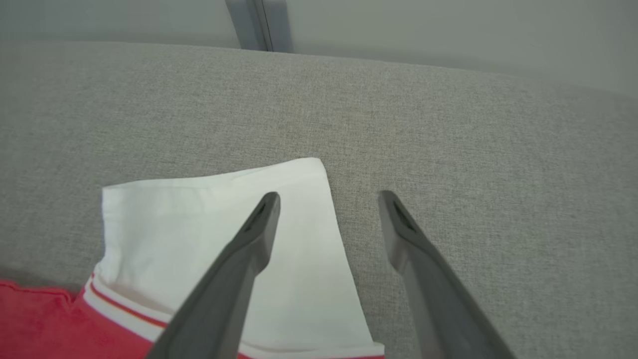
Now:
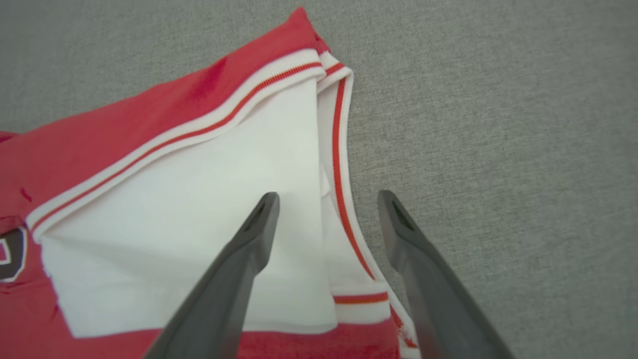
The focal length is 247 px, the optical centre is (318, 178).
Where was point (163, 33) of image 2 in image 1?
hidden
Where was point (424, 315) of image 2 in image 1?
on the gripper
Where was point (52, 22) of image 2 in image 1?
[69, 197]
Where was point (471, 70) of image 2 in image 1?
out of view
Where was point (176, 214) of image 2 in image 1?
out of view
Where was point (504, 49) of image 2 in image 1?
out of view
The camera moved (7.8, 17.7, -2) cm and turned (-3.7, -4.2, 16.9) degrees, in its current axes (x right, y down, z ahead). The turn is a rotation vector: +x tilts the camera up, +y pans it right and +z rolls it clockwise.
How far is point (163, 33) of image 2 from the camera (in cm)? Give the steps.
In image 1: hidden, so can't triangulate
Estimated depth ≈ 16.5 cm
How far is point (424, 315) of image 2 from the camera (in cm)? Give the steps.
In image 1: it moves with the camera, so can't triangulate
Estimated depth ≈ 6.4 cm
